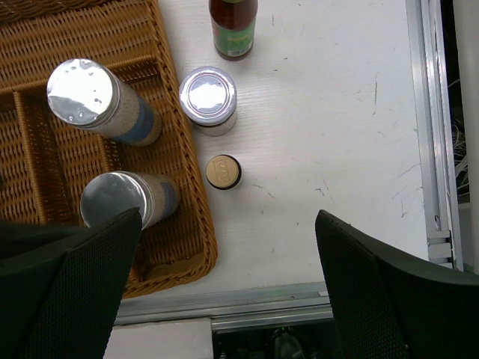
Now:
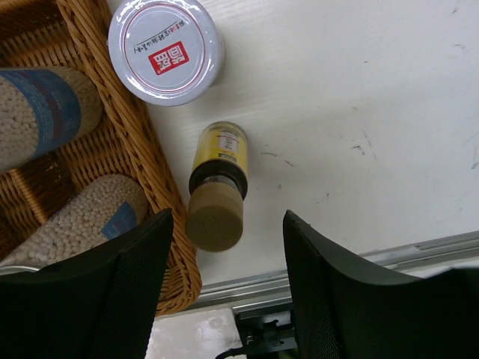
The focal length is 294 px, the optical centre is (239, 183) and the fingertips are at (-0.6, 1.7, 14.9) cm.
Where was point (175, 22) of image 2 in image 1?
[216, 82]
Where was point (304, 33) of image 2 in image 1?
[285, 113]
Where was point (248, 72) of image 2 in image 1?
[248, 131]
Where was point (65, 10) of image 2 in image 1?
[161, 65]
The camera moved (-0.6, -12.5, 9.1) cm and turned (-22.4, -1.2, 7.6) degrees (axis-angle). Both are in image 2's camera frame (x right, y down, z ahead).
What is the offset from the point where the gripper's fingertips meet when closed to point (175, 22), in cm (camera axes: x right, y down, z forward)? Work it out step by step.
Match in image 1: (216, 82)
Lens distortion: small
With the camera's turn undone = (216, 82) rotated by (22.4, 1.2, -7.6) degrees = (192, -70)
Shift in y = -70 - 22 = -92 px
Pixels from centre = -70 - 183 = -253 px
Depth = (focal length · move down - pixels from centre · move ahead) / shift = (294 · (-12.5) - (-253) · 9.1) / (-92) = (-3675 - (-2302.3)) / (-92) = -1372.7 / (-92) = 14.9 cm
Right of the camera = (x - centre x) · depth / focal length = (175 - 239) · 14.9 / 294 = -3.2 cm
Down from the camera = (y - centre y) · depth / focal length = (22 - 183) · 14.9 / 294 = -8.2 cm
From the fingertips = (right, down, depth) - fingertips = (-3.2, -8.2, 14.9) - (-0.6, 1.7, 14.9) = (-2.6, -9.9, 0.0) cm
If I closed now, would that point be between the fingertips? no
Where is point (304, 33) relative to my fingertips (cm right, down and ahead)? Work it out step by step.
Match in image 1: (285, 113)
Lens distortion: small
With the camera's turn undone = (285, 113) rotated by (22.4, 1.2, -7.6) degrees = (281, -37)
Shift in y = -37 - 33 = -70 px
Pixels from centre = -37 - 183 = -220 px
Depth = (focal length · move down - pixels from centre · move ahead) / shift = (294 · (-12.5) - (-220) · 9.1) / (-70) = (-3675 - (-2002)) / (-70) = -1673 / (-70) = 23.9 cm
Right of the camera ≈ 5.4 cm
Down from the camera ≈ -12.3 cm
From the fingertips = (right, down, depth) - fingertips = (5.4, -12.3, 23.9) - (-0.6, 1.7, 14.9) = (6.0, -14.0, 9.0) cm
If I closed now, would that point be between the fingertips? no
